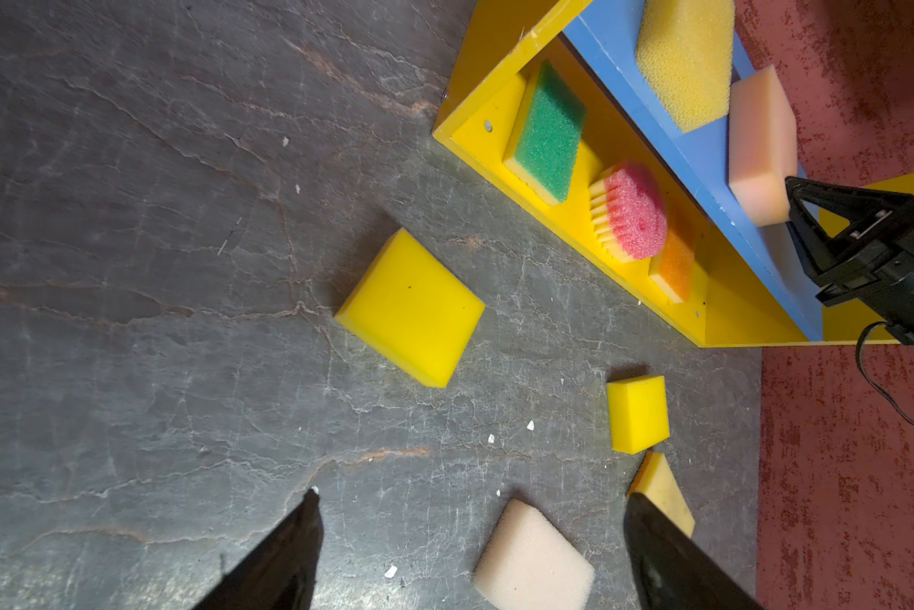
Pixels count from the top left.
From the wrist camera view, how far is the yellow sponge seen at (409,305) from the fingertips?
(A) 11.4 cm (B) 16.3 cm (C) 23.3 cm
-> B
